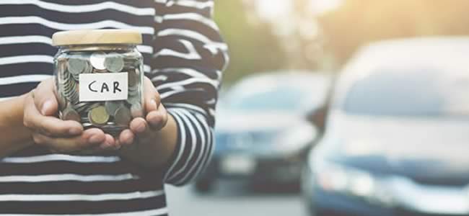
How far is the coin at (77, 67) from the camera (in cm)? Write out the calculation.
Opposite edges: (67, 65), (87, 65)
Actual size ≈ 2.0 cm
Size in the image = 87 - 67 = 20 px
Focal length ≈ 1290 px
Distance from the camera = focal length × actual size / size in the image = 1290 × 2.0 / 20 = 129.0 cm
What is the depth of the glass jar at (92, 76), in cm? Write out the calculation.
Opposite edges: (112, 29), (112, 135)
Actual size ≈ 10.6 cm
Size in the image = 135 - 29 = 106 px
Distance from the camera = focal length × actual size / size in the image = 1290 × 10.6 / 106 = 129.0 cm
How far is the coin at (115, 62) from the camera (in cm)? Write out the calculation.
Opposite edges: (104, 63), (124, 63)
Actual size ≈ 2.0 cm
Size in the image = 124 - 104 = 20 px
Distance from the camera = focal length × actual size / size in the image = 1290 × 2.0 / 20 = 129.0 cm
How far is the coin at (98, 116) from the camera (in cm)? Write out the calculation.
Opposite edges: (88, 115), (109, 115)
Actual size ≈ 2.1 cm
Size in the image = 109 - 88 = 21 px
Distance from the camera = focal length × actual size / size in the image = 1290 × 2.1 / 21 = 129.0 cm
